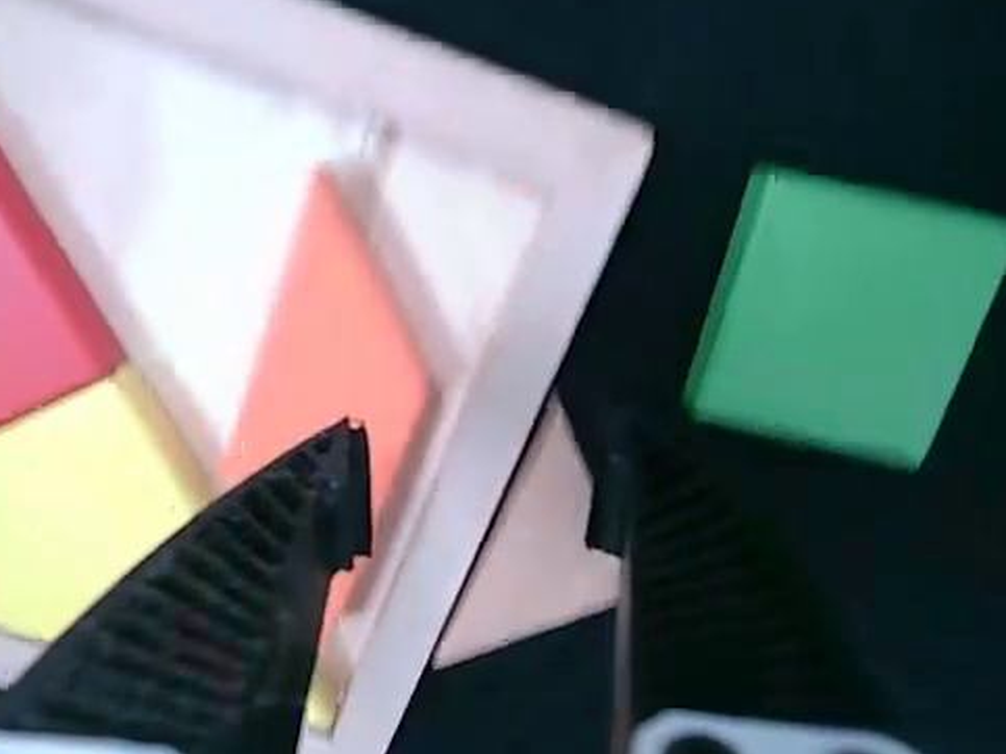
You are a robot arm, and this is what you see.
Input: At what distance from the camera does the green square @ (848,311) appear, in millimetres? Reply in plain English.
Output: The depth of the green square @ (848,311) is 135 millimetres.
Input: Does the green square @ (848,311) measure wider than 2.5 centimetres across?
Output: Yes
